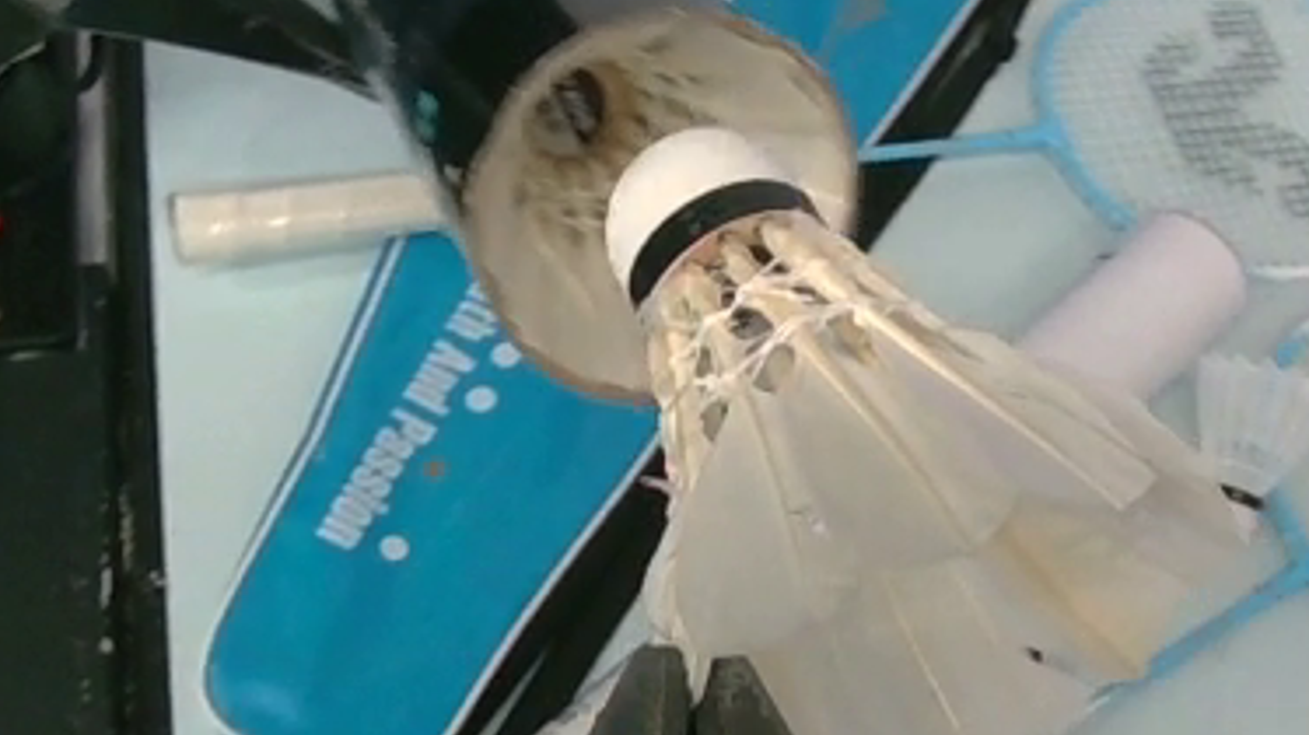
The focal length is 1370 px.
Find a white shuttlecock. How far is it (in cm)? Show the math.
Position in the image: (1261, 414)
Opposite edges: (1197, 384), (1295, 462)
Size in the image = sqrt((1295 - 1197)^2 + (462 - 384)^2) = 125 px
Real size: about 5.3 cm
Depth = focal length * real size / size in the image = 1370 * 5.3 / 125 = 58.1 cm
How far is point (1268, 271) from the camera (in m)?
0.667
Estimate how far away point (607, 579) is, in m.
0.552
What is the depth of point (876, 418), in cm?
15.0
